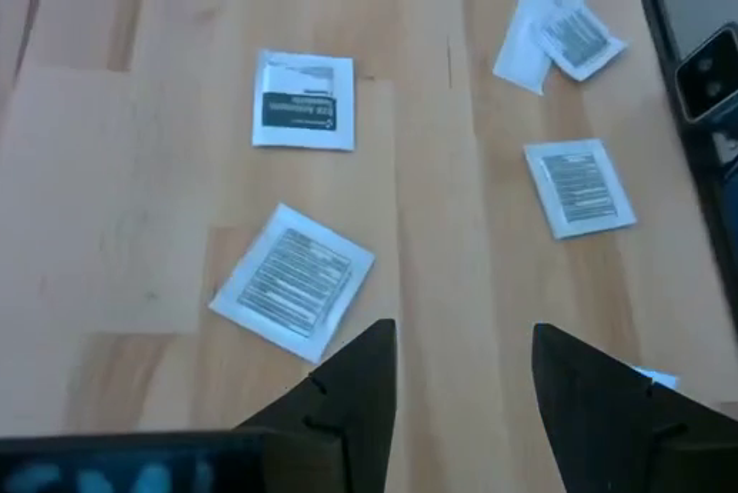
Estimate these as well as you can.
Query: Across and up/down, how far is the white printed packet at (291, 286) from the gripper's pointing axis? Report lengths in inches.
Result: 2.8in to the left and 1.0in down.
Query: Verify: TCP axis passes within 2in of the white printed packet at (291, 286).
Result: No
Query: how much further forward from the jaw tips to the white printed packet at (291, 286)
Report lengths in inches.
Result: 3.7in.
